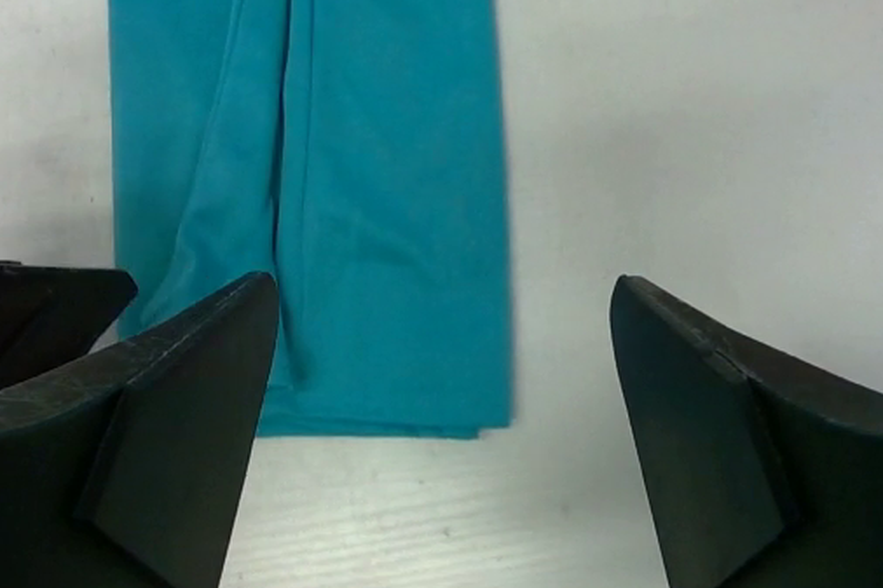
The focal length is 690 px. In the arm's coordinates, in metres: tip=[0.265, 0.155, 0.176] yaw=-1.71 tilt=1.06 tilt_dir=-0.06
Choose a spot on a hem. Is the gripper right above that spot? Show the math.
Hem: at (377, 388)
Where the gripper would land: (490, 302)
Error right in the picture ≈ -0.051 m
Error up in the picture ≈ -0.038 m
Picture right, in the arm's axes = (cos(yaw), sin(yaw)) = (cos(-1.71), sin(-1.71)) = (-0.139, -0.990)
Picture up, in the arm's axes = (-sin(yaw), cos(yaw)) = (0.990, -0.139)
Move = error right · picture right + error up · picture up = -0.051 · (-0.139, -0.990) + (-0.038) · (0.990, -0.139) = (-0.031, 0.056) m
New position = tip + move = (0.265, 0.155) + (-0.031, 0.056) = (0.234, 0.211) m
Distance to move = √((-0.031)² + 0.056²) = 0.064 m
Lined up (within 0.02 m)? 0.064 ≥ 0.02, so no
